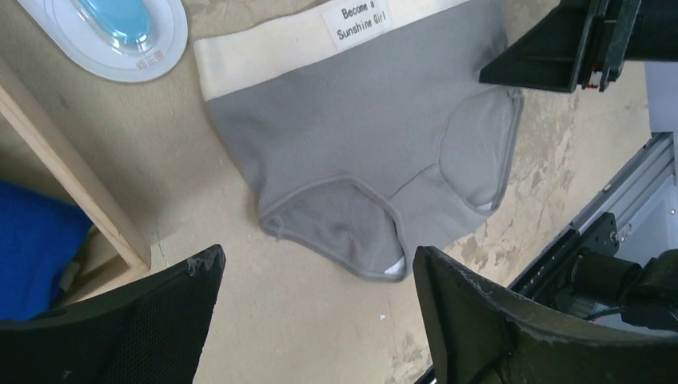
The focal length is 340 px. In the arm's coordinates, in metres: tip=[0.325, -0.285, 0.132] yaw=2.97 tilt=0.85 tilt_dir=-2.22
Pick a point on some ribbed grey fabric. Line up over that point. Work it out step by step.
Ribbed grey fabric: pixel (370, 138)
Spot straight below the gripper: (258, 214)
Error right in the image ≈ 0.094 m
Error up in the image ≈ 0.059 m
Image right, in the arm's axes = (cos(yaw), sin(yaw)) = (cos(2.97), sin(2.97)) = (-0.985, 0.171)
Image up, in the arm's axes = (-sin(yaw), cos(yaw)) = (-0.171, -0.985)
Move = error right × image right + error up × image up = 0.094 × (-0.985, 0.171) + 0.059 × (-0.171, -0.985) = (-0.103, -0.042) m
New position = tip + move = (0.325, -0.285) + (-0.103, -0.042) = (0.222, -0.327) m
Distance to move = √((-0.103)² + (-0.042)²) = 0.111 m
Lined up already (within 0.02 m)? 0.111 ≥ 0.02, so no
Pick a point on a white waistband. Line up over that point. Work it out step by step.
White waistband: pixel (243, 58)
Spot straight below the gripper: (258, 214)
Error right in the image ≈ -0.010 m
Error up in the image ≈ 0.108 m
Image right, in the arm's axes = (cos(yaw), sin(yaw)) = (cos(2.97), sin(2.97)) = (-0.985, 0.171)
Image up, in the arm's axes = (-sin(yaw), cos(yaw)) = (-0.171, -0.985)
Move = error right × image right + error up × image up = -0.010 × (-0.985, 0.171) + 0.108 × (-0.171, -0.985) = (-0.009, -0.108) m
New position = tip + move = (0.325, -0.285) + (-0.009, -0.108) = (0.316, -0.393) m
Distance to move = √((-0.009)² + (-0.108)²) = 0.108 m
Lined up already (within 0.02 m)? 0.108 ≥ 0.02, so no
